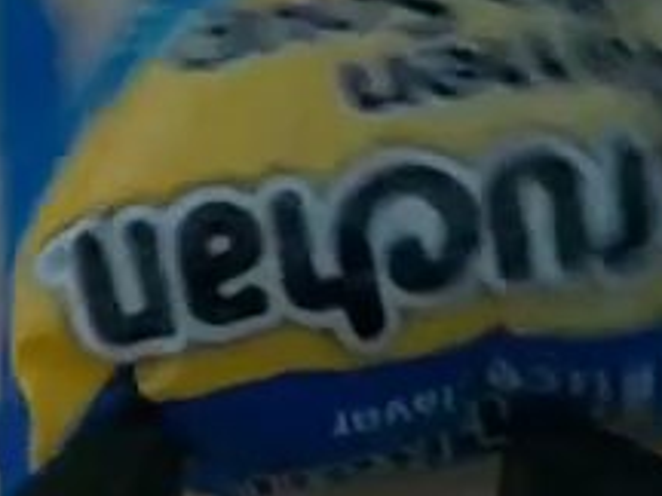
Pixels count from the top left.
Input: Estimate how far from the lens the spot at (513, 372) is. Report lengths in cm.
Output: 9.6 centimetres
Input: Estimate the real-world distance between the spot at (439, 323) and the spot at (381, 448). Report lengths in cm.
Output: 1.6 centimetres
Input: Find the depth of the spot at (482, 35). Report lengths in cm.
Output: 9.8 centimetres
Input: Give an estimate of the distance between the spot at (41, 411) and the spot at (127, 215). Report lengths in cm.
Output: 2.2 centimetres
